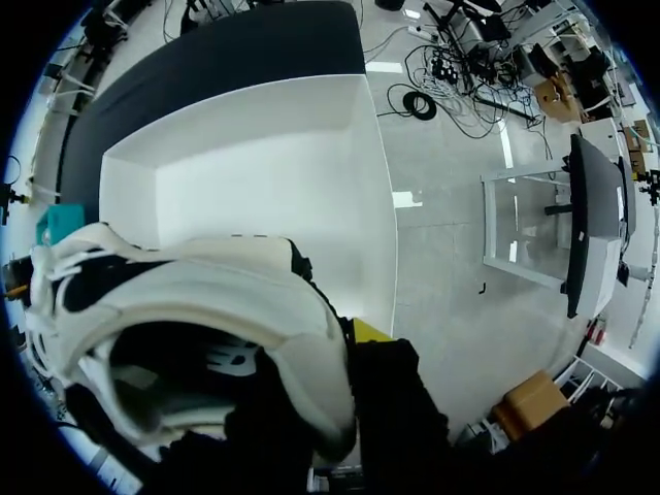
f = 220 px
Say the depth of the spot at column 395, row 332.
1.191 metres

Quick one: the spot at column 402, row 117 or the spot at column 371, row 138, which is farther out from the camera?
The spot at column 402, row 117

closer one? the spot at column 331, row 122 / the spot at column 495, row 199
The spot at column 331, row 122

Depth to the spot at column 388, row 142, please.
1.049 metres

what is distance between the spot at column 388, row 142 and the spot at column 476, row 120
0.701 metres

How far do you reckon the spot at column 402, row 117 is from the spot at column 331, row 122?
0.998 metres

